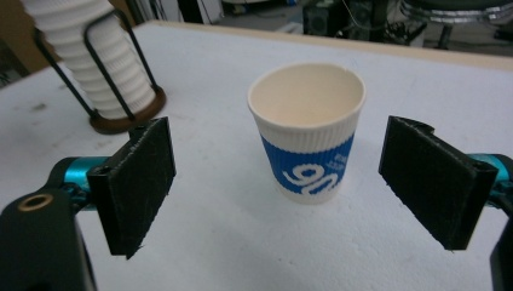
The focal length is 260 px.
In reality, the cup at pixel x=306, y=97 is 65 millimetres wide.
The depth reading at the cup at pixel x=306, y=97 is 206 millimetres.
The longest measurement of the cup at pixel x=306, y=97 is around 101 millimetres.
